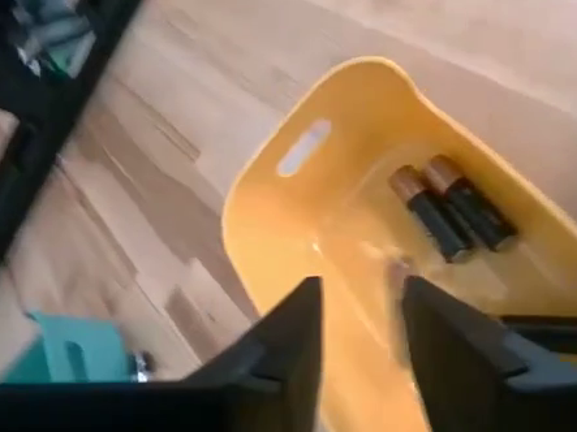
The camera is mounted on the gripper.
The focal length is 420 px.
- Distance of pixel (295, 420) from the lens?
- Looks like 2.6 inches.
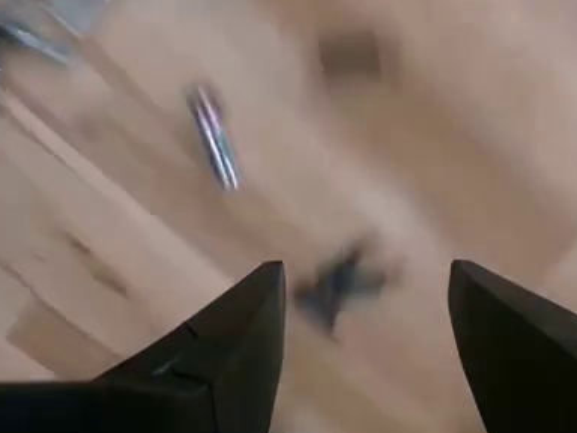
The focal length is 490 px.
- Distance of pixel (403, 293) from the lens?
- Looks like 10.8 inches.
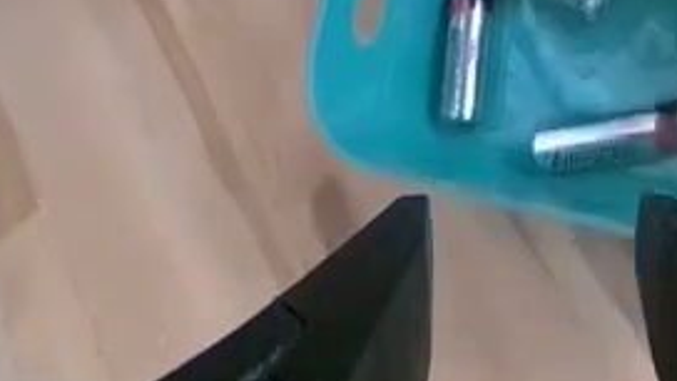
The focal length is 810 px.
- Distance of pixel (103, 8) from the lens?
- Looks like 14.1 inches.
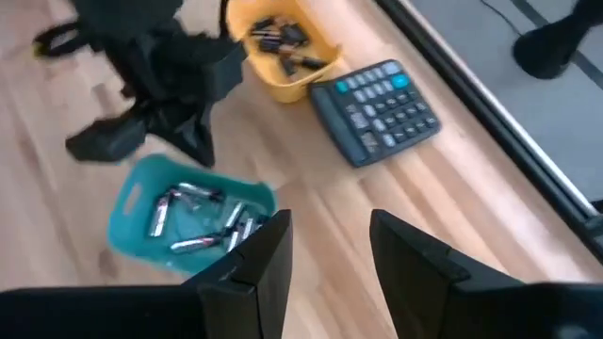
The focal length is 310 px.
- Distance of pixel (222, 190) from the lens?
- Looks like 14.0 inches.
